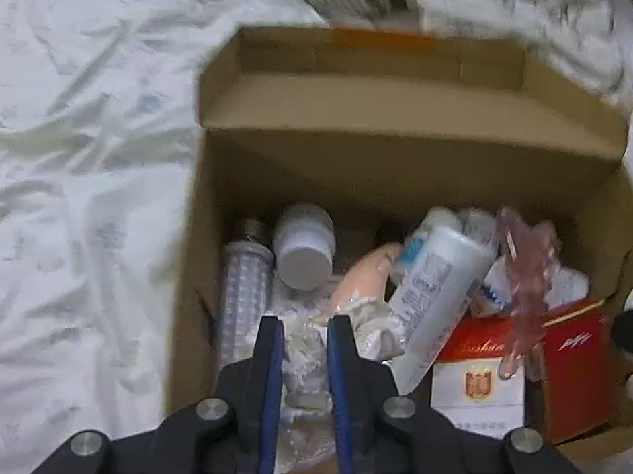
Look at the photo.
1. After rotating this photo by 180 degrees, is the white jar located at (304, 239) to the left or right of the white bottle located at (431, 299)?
right
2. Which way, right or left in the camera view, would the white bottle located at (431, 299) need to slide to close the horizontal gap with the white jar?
left
